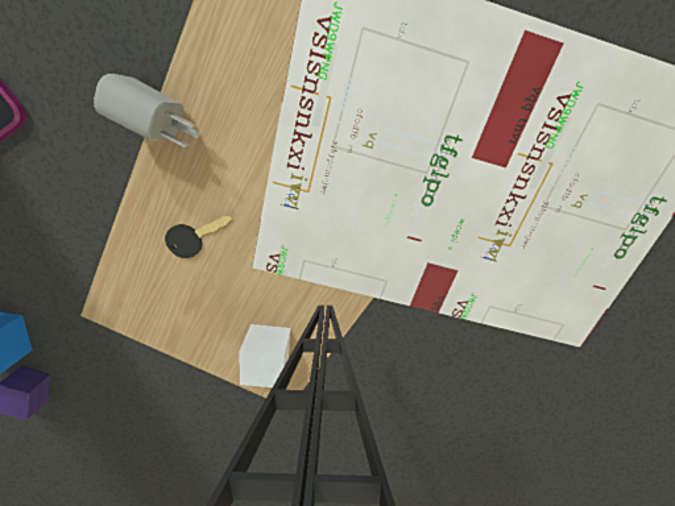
The key: still ahead of the fingertips after they advance 4.6 cm in the direction they face?
yes
Lateral offset direction of the key relative to the TCP: left or right?
left
Does the charger appear on the left or right relative to the tool tip?
left
fingertips to the block at (24,393), forward component along the gripper's axis only?
6.8 cm
what's the side-to-side gap from the fingers to the block at (264,355)
5.3 cm left
